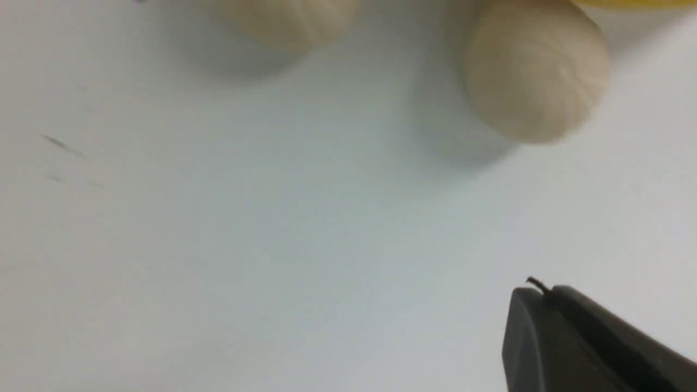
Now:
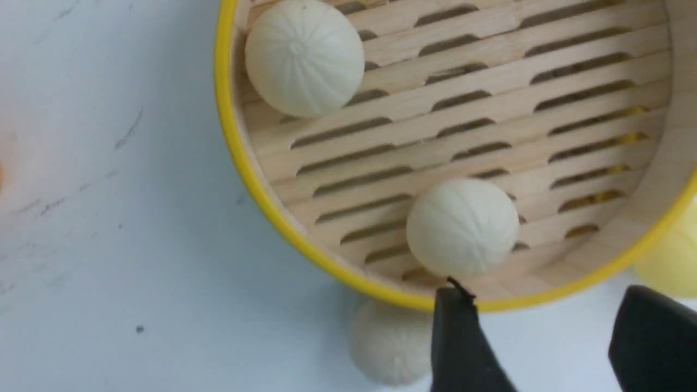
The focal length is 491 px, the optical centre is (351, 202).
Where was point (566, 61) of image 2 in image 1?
out of view
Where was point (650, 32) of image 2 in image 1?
out of view
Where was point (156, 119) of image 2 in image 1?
out of view
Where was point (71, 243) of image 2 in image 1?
out of view
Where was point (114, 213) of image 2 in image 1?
out of view
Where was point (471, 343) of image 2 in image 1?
on the gripper
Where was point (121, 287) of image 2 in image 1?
out of view
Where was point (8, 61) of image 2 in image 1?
out of view
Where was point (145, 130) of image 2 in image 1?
out of view
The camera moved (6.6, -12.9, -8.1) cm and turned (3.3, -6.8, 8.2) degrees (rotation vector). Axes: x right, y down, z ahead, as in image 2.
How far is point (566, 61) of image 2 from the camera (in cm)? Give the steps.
Same point in image 1: out of view, so can't triangulate
Estimated depth: about 23.4 cm
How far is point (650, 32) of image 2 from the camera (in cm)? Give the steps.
Same point in image 1: out of view, so can't triangulate
Estimated depth: about 23.1 cm
